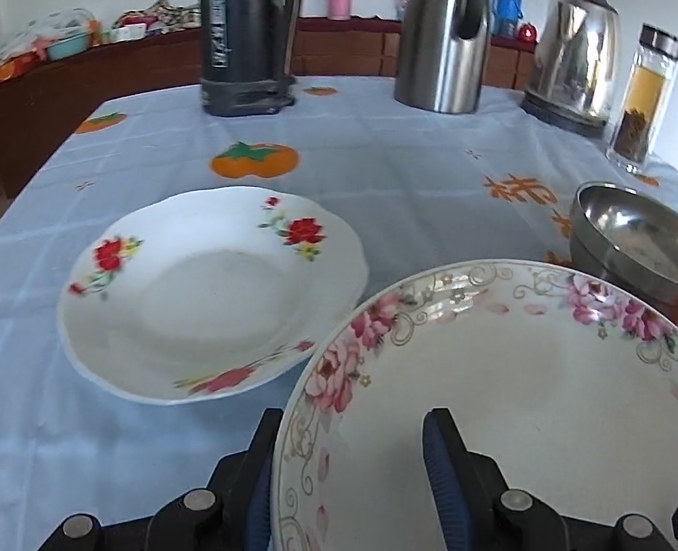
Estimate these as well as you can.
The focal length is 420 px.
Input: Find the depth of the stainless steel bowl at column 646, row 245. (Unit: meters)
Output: Approx. 0.259 meters.
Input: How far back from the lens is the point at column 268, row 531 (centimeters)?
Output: Approx. 8.0 centimeters.
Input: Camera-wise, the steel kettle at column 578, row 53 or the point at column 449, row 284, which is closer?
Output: The point at column 449, row 284.
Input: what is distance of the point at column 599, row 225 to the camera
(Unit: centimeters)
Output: Approx. 26.5 centimeters.
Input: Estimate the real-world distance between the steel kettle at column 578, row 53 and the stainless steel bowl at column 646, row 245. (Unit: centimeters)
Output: Approx. 44.7 centimeters.
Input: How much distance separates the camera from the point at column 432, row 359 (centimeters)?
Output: Approx. 14.3 centimeters.
